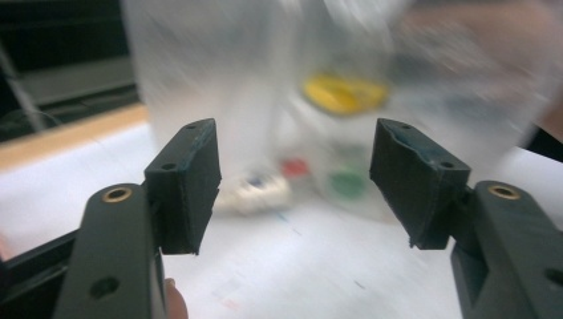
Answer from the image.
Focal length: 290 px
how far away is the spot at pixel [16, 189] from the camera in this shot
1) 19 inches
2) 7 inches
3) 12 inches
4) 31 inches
3
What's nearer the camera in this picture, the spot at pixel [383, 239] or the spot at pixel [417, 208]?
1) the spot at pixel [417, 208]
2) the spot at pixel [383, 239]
1
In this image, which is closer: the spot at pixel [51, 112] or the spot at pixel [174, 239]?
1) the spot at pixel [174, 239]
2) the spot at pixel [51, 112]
1
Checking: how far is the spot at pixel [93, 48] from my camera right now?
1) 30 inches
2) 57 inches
2
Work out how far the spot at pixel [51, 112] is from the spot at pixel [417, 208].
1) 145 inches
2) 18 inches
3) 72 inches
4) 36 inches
3
